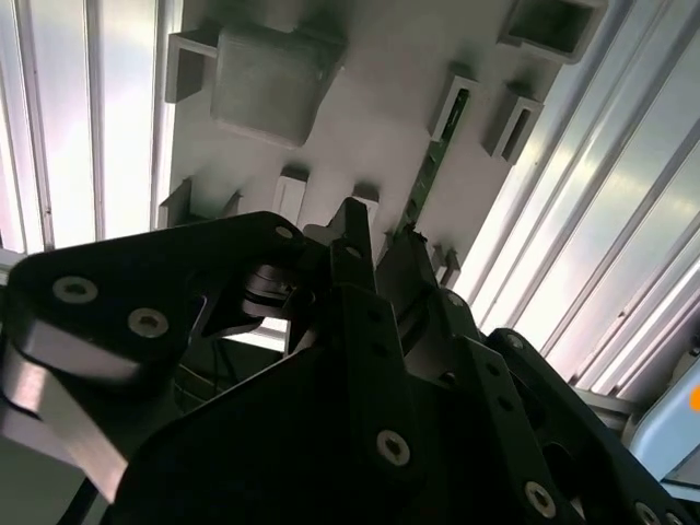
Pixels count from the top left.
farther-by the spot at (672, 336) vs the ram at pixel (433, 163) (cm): 8.0
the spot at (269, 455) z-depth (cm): 6.2
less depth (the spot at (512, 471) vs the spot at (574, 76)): spot at (512, 471)
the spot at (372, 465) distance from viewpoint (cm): 5.8
